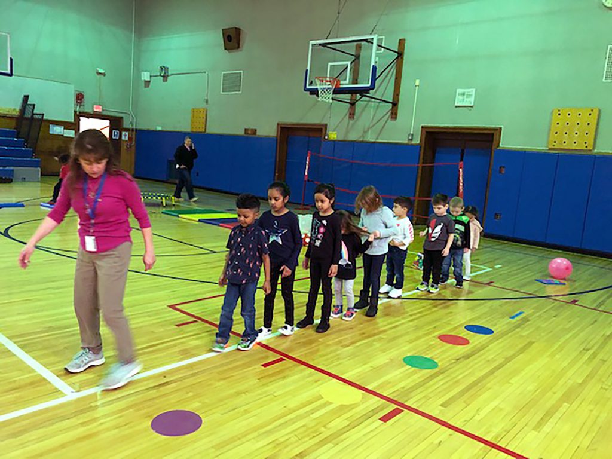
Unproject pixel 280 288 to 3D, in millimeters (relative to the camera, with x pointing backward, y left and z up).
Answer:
(-5523, 281, -659)

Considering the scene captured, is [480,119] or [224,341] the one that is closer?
[224,341]

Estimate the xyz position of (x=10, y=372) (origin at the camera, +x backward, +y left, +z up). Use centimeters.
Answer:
(-310, 184, -89)

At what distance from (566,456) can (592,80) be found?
357 inches

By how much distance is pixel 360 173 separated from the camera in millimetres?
13062

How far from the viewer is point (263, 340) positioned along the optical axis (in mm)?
3953

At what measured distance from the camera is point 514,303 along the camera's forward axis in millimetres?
5676

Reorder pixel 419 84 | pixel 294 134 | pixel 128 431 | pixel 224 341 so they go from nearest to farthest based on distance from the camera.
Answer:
1. pixel 128 431
2. pixel 224 341
3. pixel 419 84
4. pixel 294 134

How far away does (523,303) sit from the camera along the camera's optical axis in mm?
5695

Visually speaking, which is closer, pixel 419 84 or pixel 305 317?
pixel 305 317

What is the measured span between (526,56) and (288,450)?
10.3 meters

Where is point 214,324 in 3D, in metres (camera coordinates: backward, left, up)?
(-4.25, 0.78, -0.81)

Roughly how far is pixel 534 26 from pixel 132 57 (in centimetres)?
1436

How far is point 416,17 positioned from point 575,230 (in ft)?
19.7

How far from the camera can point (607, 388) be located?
140 inches

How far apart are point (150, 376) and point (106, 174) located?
1314mm

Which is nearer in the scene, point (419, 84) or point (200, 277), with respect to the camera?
point (200, 277)

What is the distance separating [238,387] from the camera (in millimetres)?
3137

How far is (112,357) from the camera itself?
3.41 m

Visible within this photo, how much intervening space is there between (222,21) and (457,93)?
865 cm

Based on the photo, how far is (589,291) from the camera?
6.63 metres

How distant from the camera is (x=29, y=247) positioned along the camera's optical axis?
2.86m

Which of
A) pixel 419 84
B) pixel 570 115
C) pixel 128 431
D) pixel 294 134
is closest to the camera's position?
pixel 128 431
